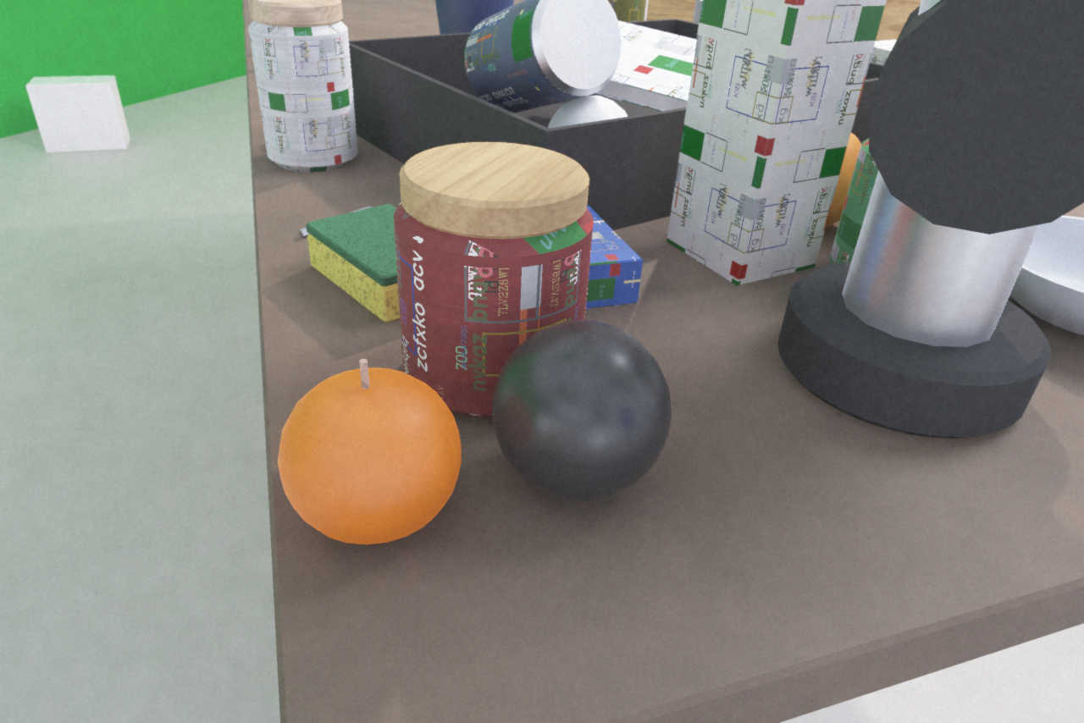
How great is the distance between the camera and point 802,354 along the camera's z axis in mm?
354

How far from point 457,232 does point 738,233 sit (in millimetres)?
216

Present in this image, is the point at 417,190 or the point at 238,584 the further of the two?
the point at 238,584

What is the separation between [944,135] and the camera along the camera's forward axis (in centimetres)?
27.8

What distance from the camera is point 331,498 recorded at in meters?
0.23

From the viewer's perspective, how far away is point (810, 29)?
0.38m

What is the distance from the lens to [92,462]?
4.253ft

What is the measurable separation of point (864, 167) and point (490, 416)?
0.874 ft

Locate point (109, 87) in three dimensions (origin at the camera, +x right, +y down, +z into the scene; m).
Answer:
(-1.478, -0.937, 2.567)

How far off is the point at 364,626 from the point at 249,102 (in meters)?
0.65

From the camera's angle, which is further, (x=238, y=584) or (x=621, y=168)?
(x=238, y=584)

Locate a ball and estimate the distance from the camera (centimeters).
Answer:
(581,410), 24.8 centimeters

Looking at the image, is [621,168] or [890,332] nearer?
[890,332]

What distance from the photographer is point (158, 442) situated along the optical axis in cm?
135.0

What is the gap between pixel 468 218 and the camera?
277 mm

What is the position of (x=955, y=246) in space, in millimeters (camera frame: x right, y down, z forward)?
(170, -47, 308)

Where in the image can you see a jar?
(304,83)

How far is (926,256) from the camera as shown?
31.4cm

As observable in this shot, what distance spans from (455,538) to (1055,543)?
22.3 centimetres
